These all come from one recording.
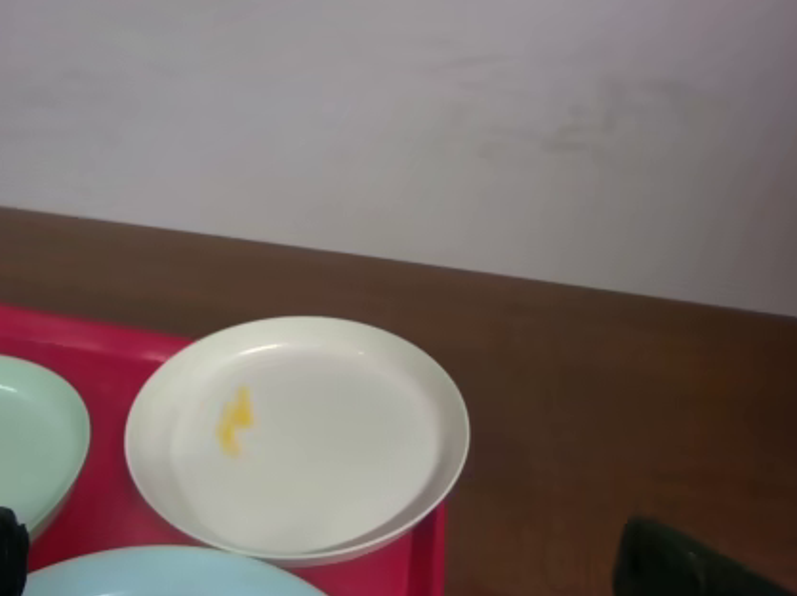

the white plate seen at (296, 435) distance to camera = 36 centimeters
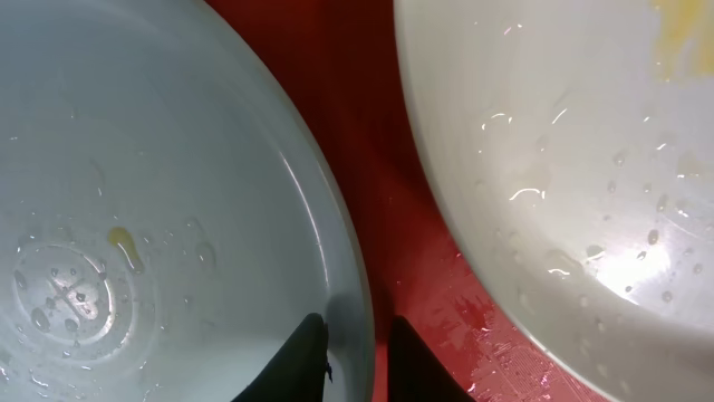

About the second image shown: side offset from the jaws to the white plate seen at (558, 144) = 5 centimeters right
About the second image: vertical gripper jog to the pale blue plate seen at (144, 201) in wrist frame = 3 centimeters up
